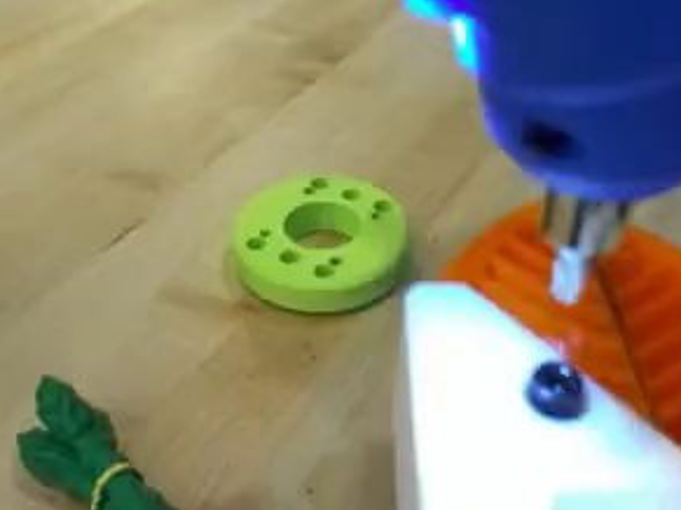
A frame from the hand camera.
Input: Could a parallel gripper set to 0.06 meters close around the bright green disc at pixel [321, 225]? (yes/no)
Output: no
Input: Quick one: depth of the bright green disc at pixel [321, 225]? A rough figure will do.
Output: 44 centimeters
